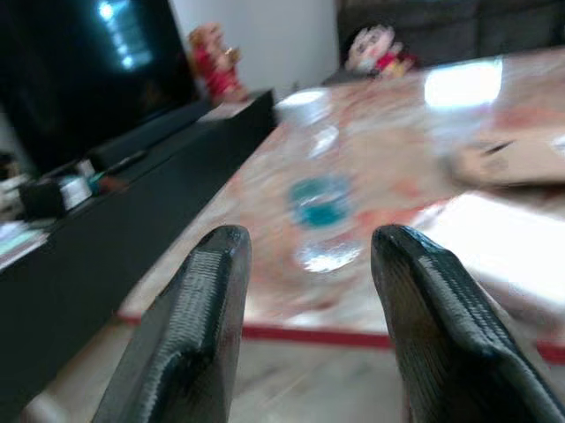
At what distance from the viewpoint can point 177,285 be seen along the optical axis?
0.064m

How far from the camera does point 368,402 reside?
2.934ft

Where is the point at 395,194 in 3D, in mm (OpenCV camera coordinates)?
(117, -18, 379)

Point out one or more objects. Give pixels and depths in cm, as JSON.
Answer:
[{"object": "bottle", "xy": [321, 211], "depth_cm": 26.0}]

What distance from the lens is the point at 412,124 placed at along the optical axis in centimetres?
56.7

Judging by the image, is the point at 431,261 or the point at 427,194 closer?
the point at 431,261

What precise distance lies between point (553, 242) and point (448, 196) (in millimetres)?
115

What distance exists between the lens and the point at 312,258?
11.11 inches

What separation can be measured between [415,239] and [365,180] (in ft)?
1.165

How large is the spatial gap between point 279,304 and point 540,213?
0.233m

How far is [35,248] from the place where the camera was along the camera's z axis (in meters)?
0.844

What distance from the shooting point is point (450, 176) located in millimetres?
386

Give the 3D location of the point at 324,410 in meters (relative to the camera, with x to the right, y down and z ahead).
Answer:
(0.100, 0.507, 0.902)

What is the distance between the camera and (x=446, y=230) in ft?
0.873

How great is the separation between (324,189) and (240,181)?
26.5 cm

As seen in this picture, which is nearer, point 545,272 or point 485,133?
point 545,272

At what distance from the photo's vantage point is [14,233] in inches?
32.10

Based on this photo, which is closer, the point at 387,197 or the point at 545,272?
the point at 545,272
